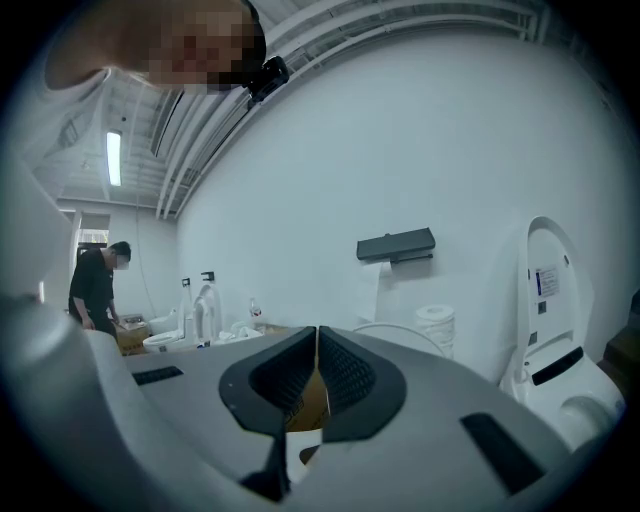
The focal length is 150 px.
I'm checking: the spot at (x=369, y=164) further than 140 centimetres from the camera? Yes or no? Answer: no
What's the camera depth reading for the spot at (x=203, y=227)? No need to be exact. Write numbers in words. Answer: one hundred sixty-two centimetres
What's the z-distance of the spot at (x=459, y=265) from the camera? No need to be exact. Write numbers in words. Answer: forty-five centimetres
